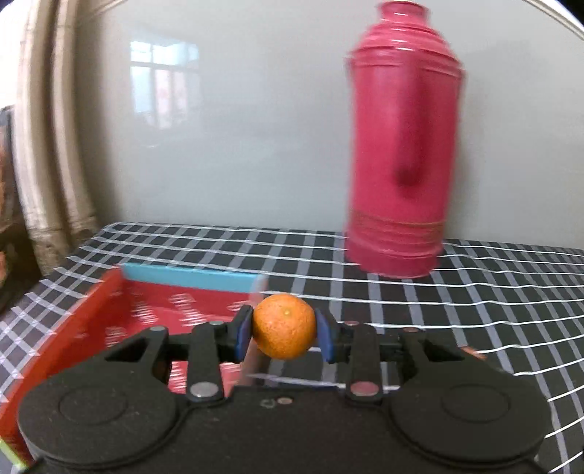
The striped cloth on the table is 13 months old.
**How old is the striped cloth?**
The striped cloth is 13 months old.

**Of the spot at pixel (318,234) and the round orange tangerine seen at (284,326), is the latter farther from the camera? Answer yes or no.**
no

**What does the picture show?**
A black gripper is in front of a round orange fruit, with an open red box and a tall pinkish-red container on a dark striped surface.

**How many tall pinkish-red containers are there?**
Just one.

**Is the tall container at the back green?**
No, the tall container at the back is pinkish red.

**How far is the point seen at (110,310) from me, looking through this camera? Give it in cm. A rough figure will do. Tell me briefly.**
It's about 23 cm away.

